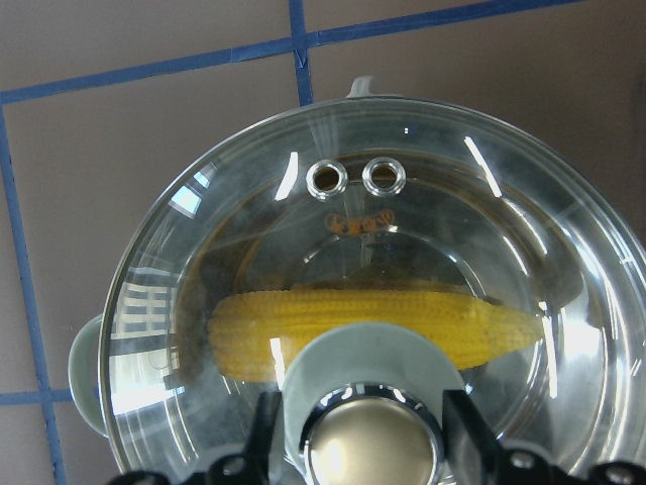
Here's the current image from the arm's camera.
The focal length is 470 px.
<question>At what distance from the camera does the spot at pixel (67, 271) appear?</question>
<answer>about 36.4 cm</answer>
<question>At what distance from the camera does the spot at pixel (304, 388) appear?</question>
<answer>about 15.9 cm</answer>
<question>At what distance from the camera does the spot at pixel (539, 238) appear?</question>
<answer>about 20.8 cm</answer>
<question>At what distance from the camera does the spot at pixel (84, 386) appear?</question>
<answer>about 23.4 cm</answer>
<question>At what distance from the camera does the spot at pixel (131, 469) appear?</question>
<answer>about 20.9 cm</answer>
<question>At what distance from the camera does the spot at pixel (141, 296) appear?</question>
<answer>about 21.1 cm</answer>
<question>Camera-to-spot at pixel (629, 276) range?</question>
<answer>about 19.0 cm</answer>
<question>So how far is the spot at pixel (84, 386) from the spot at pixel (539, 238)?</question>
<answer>about 23.1 cm</answer>
